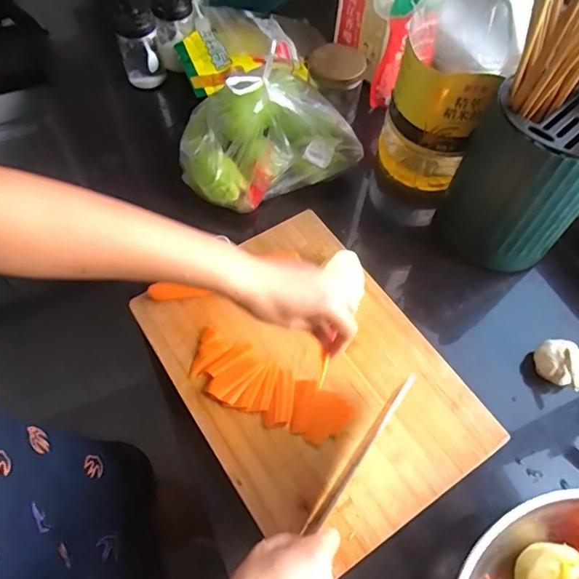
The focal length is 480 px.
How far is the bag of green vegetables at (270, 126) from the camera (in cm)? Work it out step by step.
Opposite edges: (197, 194), (318, 90)
True size: about 21.3 cm
Apparent size = sqrt((318 - 197)^2 + (194 - 90)^2) = 160 px
Depth = focal length * true size / apparent size = 480 * 21.3 / 160 = 63.9 cm
